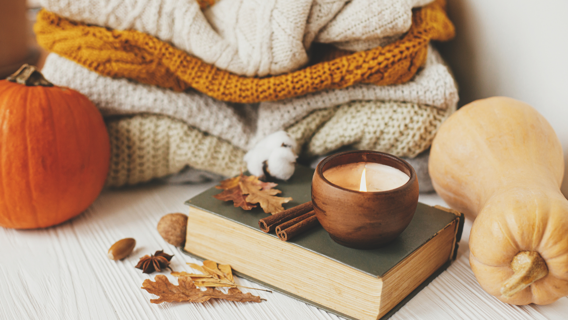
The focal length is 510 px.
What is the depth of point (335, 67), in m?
0.54
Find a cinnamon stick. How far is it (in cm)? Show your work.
Pixel: (284, 217)
Opposite edges: (260, 227), (311, 205)
Size in pixels = sqrt((311 - 260)**2 + (227 - 205)**2) = 56 px
True size ~ 4.8 cm
Distance = focal length * true size / size in pixels = 510 * 4.8 / 56 = 43.7 cm
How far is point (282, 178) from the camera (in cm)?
52.1
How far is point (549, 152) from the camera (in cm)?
47.1
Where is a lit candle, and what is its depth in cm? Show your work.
Pixel: (366, 177)
Opposite edges: (323, 174), (409, 178)
Size in pixels = sqrt((409 - 323)**2 + (178 - 174)**2) = 86 px
True size ~ 7.4 cm
Distance = focal length * true size / size in pixels = 510 * 7.4 / 86 = 43.9 cm
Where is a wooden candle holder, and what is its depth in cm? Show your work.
Pixel: (364, 206)
Opposite edges: (312, 199), (415, 207)
Size in pixels = sqrt((415 - 312)**2 + (207 - 199)**2) = 103 px
True size ~ 8.0 cm
Distance = focal length * true size / size in pixels = 510 * 8.0 / 103 = 39.6 cm
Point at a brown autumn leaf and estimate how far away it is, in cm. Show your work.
Pixel: (191, 291)
Opposite edges: (142, 287), (265, 299)
Size in pixels = sqrt((265 - 142)**2 + (299 - 287)**2) = 124 px
True size ~ 10.4 cm
Distance = focal length * true size / size in pixels = 510 * 10.4 / 124 = 42.8 cm
